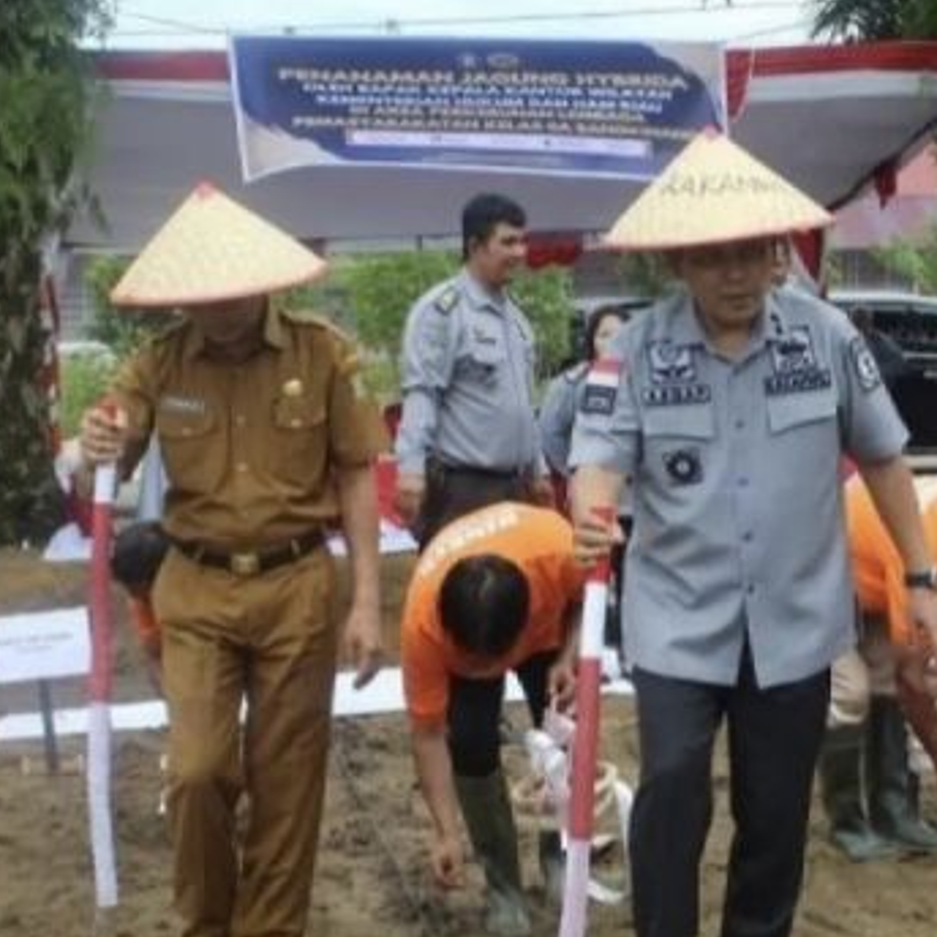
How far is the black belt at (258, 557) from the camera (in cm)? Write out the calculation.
Edge pixels: (169, 550), (328, 545)
Physical size ≈ 32.7 cm
Apparent size = √((328 - 169)² + (550 - 545)²) = 159 px
Focal length ≈ 2170 px
Depth = focal length · physical size / apparent size = 2170 · 32.7 / 159 = 446.3 cm
